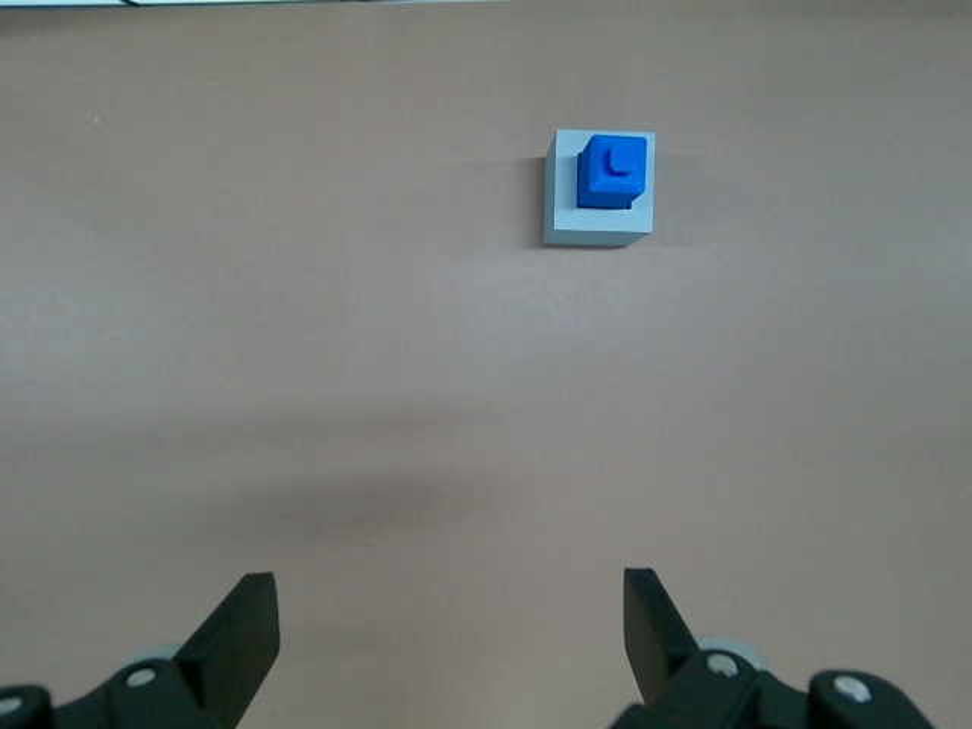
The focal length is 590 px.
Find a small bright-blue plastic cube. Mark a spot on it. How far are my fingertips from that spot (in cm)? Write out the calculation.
Where the fingertips would meet: pixel (456, 566), depth ≈ 15.5 cm
Small bright-blue plastic cube: pixel (612, 163), depth ≈ 46.7 cm
Ahead = object depth − fingertip depth = 46.7 − 15.5 = 31.2 cm
Right of the fingertips ≈ 10.6 cm
Down from the fingertips ≈ -21.5 cm
Distance = √(ahead² + right² + down²) = √(31.2² + 10.6² + (-21.5)²) = 39.3 cm
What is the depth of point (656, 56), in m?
0.601
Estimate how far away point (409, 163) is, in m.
0.593
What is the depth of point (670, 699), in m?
0.090
